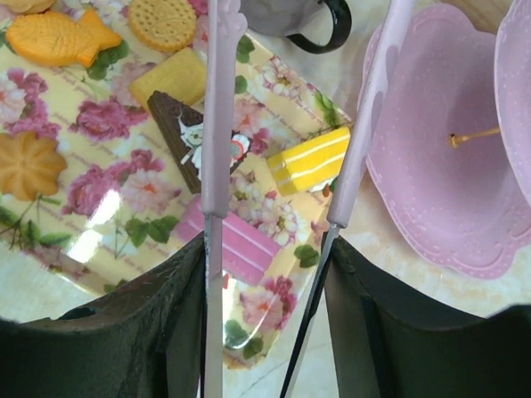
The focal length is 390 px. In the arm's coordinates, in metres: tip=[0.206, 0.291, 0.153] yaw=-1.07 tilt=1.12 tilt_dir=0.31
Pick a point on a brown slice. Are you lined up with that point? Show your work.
Brown slice: pixel (175, 126)
Where the gripper would land if lowered straight down: (202, 253)
Error right in the picture ≈ -0.030 m
Error up in the picture ≈ 0.075 m
Picture right, in the arm's axes = (cos(yaw), sin(yaw)) = (cos(-1.07), sin(-1.07)) = (0.480, -0.877)
Picture up, in the arm's axes = (-sin(yaw), cos(yaw)) = (0.877, 0.480)
Move = error right · picture right + error up · picture up = -0.030 · (0.480, -0.877) + 0.075 · (0.877, 0.480) = (0.051, 0.062) m
Goal = tip + move = (0.206, 0.291) + (0.051, 0.062) = (0.257, 0.353) m
Length of the move = √(0.051² + 0.062²) = 0.080 m
Lined up (within 0.02 m)? 0.080 ≥ 0.02, so no
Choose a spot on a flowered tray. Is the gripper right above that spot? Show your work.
Flowered tray: pixel (81, 238)
Where the gripper would land if lowered straight down: (202, 253)
Error right in the picture ≈ -0.078 m
Error up in the picture ≈ 0.007 m
Picture right, in the arm's axes = (cos(yaw), sin(yaw)) = (cos(-1.07), sin(-1.07)) = (0.480, -0.877)
Picture up, in the arm's axes = (-sin(yaw), cos(yaw)) = (0.877, 0.480)
Move = error right · picture right + error up · picture up = -0.078 · (0.480, -0.877) + 0.007 · (0.877, 0.480) = (-0.031, 0.072) m
Goal = tip + move = (0.206, 0.291) + (-0.031, 0.072) = (0.175, 0.363) m
Length of the move = √((-0.031)² + 0.072²) = 0.078 m
Lined up (within 0.02 m)? 0.078 ≥ 0.02, so no
